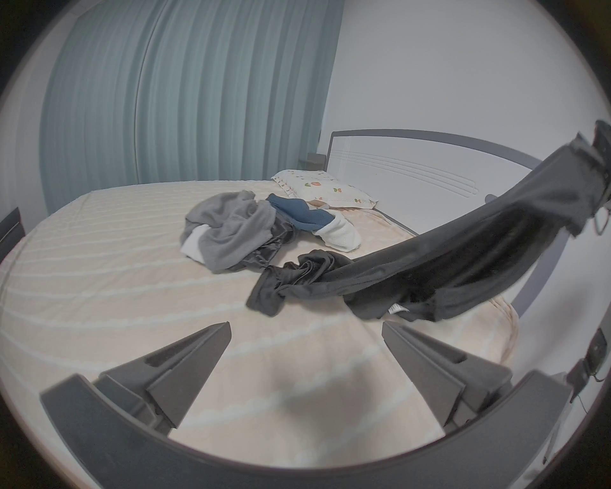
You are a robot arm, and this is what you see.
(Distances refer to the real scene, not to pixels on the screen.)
* **d(pixel [224, 273], pixel [319, 261]):** 7.6 inches
* **pixel [210, 107] range from camera:** 38.9 inches
* **Euclidean pixel [436, 127]–pixel [330, 145]:** 34.6 inches
* **pixel [330, 145] distance to camera:** 47.7 inches
* **pixel [436, 127] distance to camera:** 18.3 inches
* **straight-line distance pixel [374, 170] to pixel [375, 189]:** 4.3 inches
